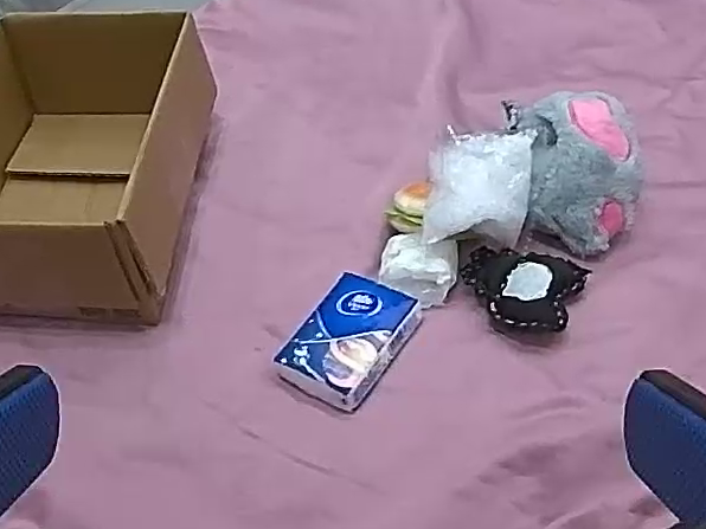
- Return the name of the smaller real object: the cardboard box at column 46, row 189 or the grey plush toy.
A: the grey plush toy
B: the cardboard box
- A
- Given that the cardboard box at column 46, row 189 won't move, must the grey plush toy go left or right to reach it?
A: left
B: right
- A
